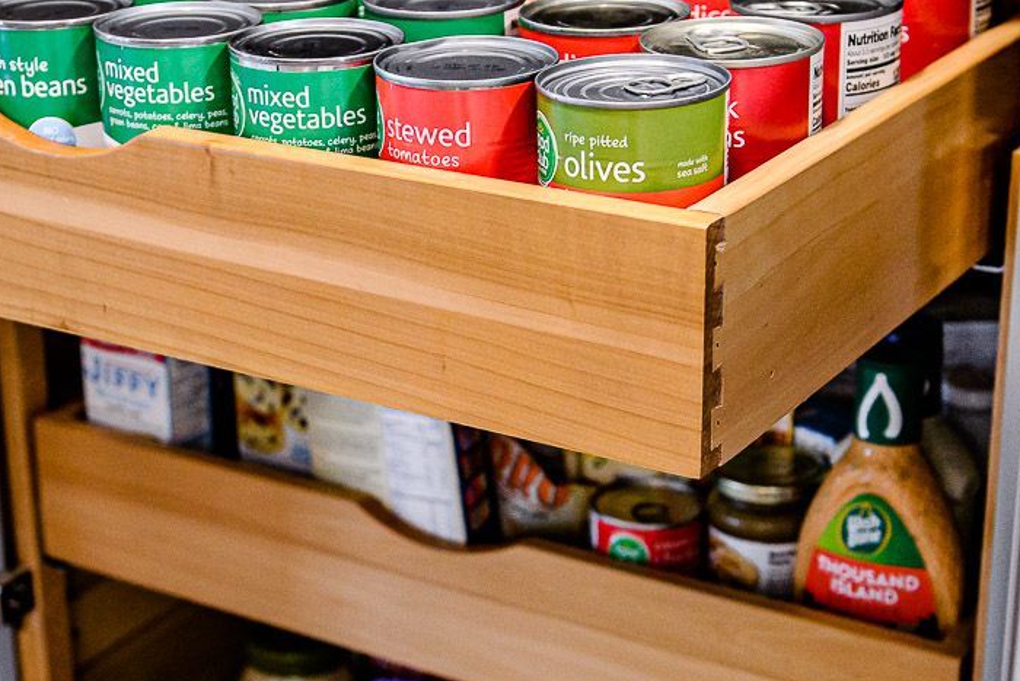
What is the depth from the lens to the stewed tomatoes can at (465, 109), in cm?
88.8
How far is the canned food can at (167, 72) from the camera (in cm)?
98.0
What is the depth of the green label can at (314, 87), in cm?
93.4
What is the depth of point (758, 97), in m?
0.910
